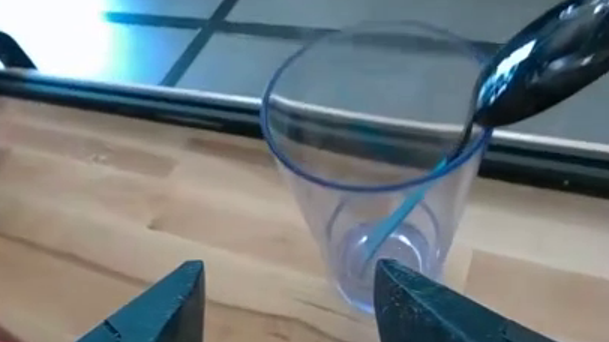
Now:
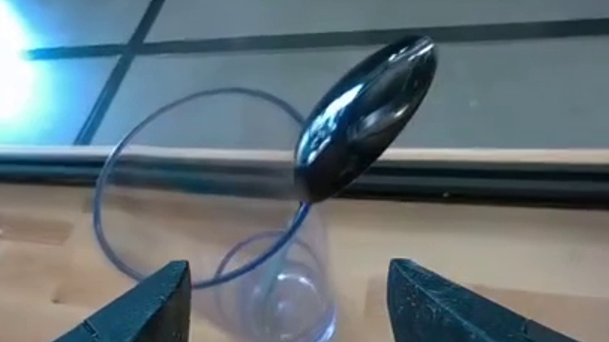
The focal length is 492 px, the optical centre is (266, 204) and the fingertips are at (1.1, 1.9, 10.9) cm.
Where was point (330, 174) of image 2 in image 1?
[512, 113]
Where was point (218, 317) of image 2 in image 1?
[321, 263]
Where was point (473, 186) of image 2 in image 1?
[596, 176]
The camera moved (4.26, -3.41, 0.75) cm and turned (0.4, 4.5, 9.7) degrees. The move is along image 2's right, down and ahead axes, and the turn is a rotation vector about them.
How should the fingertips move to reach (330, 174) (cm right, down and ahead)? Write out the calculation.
Same point in image 1: (512, 113)
Lens distortion: small
Corrected for the turn = (512, 113) rotated by (-0.4, -4.5, -9.7) degrees = (448, 84)
Disparity in x = 448 − 330 = 118 px
Pixels from centre = 448 − 266 = 182 px
Depth = (focal length × move right − pixels from centre × move ahead) ÷ disparity = (492 × 4.26 − 182 × 0.75) ÷ 118 = (2095.92 − 136.5) ÷ 118 = 1959.42 ÷ 118 = 16.6 cm
Right of the camera = (x − centre x) × depth ÷ focal length = (330 − 266) × 16.6 ÷ 492 = 2.2 cm
Down from the camera = (y − centre y) × depth ÷ focal length = (174 − 204) × 16.6 ÷ 492 = -1.0 cm
From the fingertips = (right, down, depth) − fingertips = (2.2, -1.0, 16.6) − (1.1, 1.9, 10.9) = (1.1, -2.9, 5.7) cm
Is that point where the fingertips would close? no
